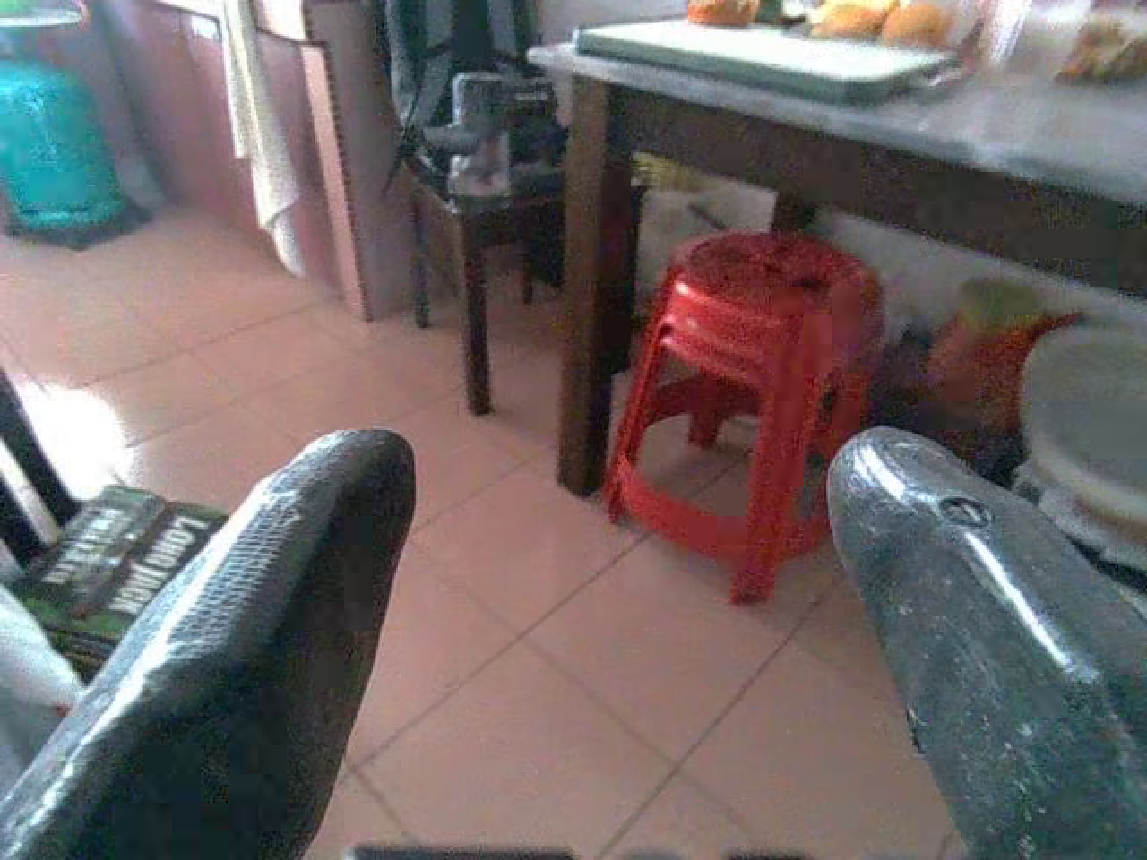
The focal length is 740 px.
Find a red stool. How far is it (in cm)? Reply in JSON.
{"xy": [775, 314], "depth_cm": 89.6}
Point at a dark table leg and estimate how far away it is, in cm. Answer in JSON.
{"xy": [599, 178], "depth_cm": 93.8}
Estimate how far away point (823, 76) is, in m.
0.720
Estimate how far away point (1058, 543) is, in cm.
6.8
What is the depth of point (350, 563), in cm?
7.6
